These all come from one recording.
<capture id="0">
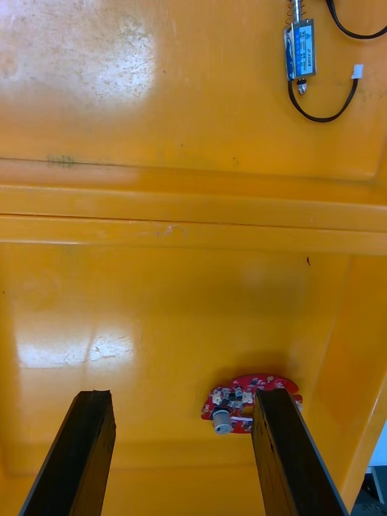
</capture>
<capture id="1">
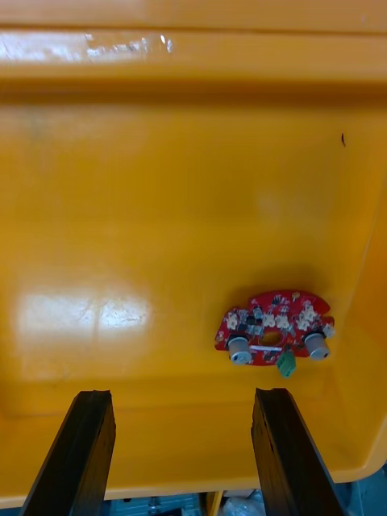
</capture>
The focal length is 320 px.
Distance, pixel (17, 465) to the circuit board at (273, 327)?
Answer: approximately 0.234 metres
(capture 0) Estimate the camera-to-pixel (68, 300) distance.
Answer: approximately 0.249 metres
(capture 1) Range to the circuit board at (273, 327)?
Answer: approximately 0.246 metres
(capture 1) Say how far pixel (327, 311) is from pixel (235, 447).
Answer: approximately 0.144 metres
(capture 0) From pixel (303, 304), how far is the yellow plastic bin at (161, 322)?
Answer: approximately 0.122 metres
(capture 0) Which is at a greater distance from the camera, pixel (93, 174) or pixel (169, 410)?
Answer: pixel (169, 410)
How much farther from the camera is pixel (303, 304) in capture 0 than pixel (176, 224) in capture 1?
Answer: 0.057 metres
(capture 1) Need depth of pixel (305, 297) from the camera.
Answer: approximately 0.233 metres
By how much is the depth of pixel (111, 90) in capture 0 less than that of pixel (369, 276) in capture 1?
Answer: 0.036 metres
